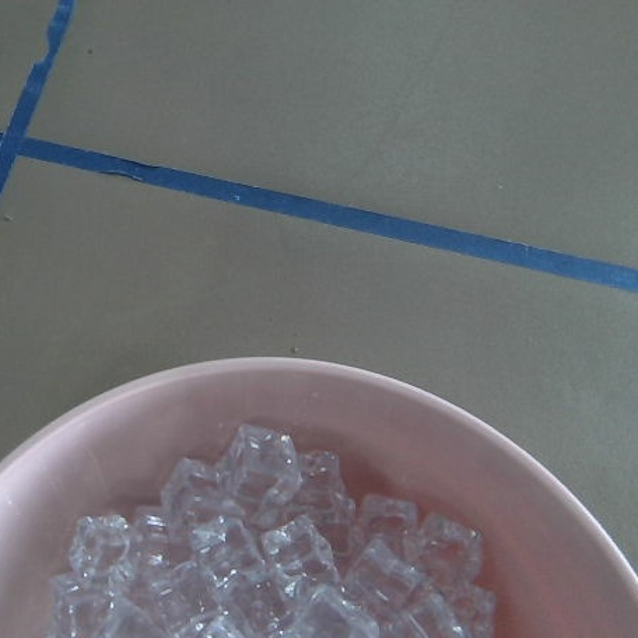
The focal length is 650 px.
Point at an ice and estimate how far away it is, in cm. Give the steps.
Location: (298, 551)
Edge pixels: (285, 524), (314, 585)
Size in pixels = √((314 − 285)² + (585 − 524)²) = 68 px
Real size ≈ 2.1 cm
Depth = focal length × real size ÷ size in pixels = 650 × 2.1 ÷ 68 = 20.1 cm
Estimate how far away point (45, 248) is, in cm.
29.7
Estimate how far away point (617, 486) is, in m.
0.25
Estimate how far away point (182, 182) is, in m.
0.30
